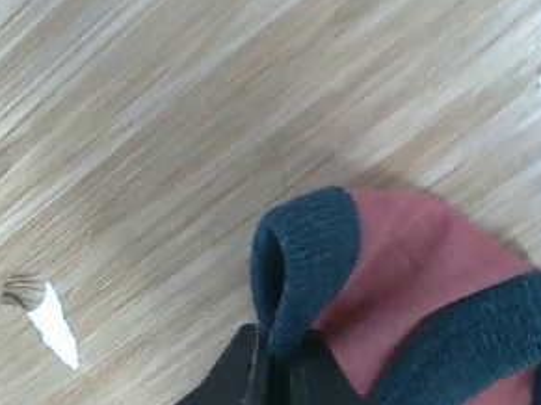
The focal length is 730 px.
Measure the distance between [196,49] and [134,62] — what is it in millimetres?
13

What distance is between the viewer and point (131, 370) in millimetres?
163

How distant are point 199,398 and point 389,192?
0.197 ft

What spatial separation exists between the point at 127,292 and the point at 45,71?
0.049 metres

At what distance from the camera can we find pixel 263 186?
0.487 feet

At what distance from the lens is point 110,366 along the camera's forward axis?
0.535 ft

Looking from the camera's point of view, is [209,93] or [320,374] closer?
[320,374]

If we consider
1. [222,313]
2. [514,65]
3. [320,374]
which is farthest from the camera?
[222,313]

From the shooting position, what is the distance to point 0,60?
0.154m

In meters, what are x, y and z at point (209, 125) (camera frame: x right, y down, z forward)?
(-0.012, -0.015, 0.148)

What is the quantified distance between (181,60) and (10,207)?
0.050m

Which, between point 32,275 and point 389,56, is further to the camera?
point 32,275

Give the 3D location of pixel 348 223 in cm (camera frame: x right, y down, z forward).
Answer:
(1.4, 0.4, 13.3)

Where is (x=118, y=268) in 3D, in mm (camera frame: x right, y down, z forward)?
(-33, 14, 158)

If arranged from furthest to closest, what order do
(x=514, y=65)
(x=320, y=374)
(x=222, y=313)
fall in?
(x=222, y=313) → (x=514, y=65) → (x=320, y=374)

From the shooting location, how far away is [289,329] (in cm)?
12.4

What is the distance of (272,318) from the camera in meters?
0.129

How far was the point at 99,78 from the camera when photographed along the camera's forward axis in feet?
0.494

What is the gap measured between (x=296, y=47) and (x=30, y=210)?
0.067m

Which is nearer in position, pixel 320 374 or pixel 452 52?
pixel 320 374

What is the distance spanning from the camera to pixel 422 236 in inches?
5.46

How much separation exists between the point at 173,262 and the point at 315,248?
0.040 meters

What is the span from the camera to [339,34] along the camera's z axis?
14.0 cm
